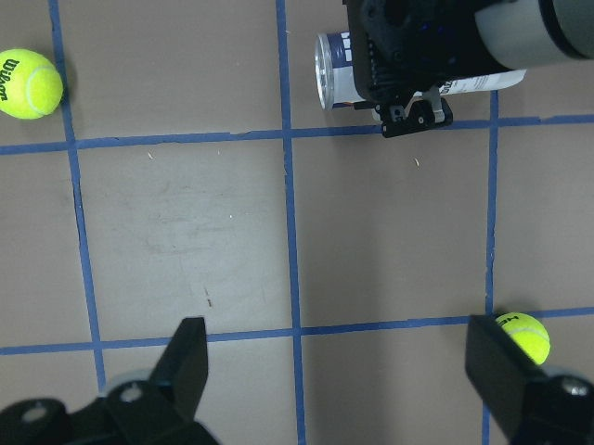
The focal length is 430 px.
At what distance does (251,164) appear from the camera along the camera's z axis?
1.617 feet

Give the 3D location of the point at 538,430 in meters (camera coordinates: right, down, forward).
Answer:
(0.041, 0.037, 0.075)

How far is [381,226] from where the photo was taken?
513 mm

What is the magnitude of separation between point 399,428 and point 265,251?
0.289 metres

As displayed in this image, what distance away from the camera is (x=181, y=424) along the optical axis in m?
0.081

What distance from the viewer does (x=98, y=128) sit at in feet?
1.566

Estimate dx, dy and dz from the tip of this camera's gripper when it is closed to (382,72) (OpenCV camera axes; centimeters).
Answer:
(3.7, -13.1, 11.2)

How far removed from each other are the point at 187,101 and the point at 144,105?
48 millimetres

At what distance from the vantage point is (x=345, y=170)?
50.0 centimetres

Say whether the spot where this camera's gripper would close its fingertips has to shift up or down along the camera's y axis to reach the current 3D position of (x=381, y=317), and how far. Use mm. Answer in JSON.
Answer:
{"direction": "down", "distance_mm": 79}

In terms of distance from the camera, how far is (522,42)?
22.7 centimetres

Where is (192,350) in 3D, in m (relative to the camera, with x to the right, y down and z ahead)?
(-0.033, 0.038, 0.129)

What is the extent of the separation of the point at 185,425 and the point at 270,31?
18.15 inches

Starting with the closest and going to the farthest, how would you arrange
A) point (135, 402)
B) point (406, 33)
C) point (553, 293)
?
1. point (135, 402)
2. point (406, 33)
3. point (553, 293)

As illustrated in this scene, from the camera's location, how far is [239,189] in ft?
1.630

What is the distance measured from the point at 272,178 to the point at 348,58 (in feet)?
0.516

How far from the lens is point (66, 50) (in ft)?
1.517

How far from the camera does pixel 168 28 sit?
18.29 inches

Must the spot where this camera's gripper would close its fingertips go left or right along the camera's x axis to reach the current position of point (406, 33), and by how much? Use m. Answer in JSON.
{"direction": "right", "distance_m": 0.043}

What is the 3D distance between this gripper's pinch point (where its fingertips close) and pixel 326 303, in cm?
37.0

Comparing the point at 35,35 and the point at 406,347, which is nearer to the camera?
the point at 35,35

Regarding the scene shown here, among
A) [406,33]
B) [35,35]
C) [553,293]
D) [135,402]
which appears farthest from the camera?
[553,293]

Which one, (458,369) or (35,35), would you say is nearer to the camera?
(35,35)

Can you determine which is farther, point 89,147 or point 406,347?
point 406,347

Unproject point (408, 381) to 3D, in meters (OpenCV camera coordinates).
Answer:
(0.131, 0.202, 0.547)

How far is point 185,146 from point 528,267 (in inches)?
17.08

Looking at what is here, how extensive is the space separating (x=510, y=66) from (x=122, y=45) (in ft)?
1.293
